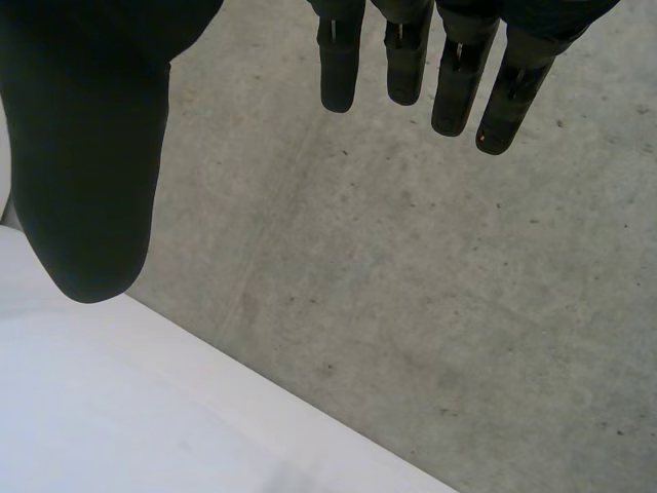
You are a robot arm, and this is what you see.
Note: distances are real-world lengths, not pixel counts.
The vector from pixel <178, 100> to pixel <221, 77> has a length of 3.9 inches.
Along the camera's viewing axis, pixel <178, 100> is 30.6 inches out.
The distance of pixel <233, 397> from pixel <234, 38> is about 25.0 inches.
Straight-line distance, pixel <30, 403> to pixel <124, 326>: 9.0 inches.
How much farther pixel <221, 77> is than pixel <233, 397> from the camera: 4.3 inches.
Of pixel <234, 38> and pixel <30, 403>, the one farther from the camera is pixel <234, 38>.
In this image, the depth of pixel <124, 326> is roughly 27.9 inches.
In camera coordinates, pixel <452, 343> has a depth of 25.9 inches.
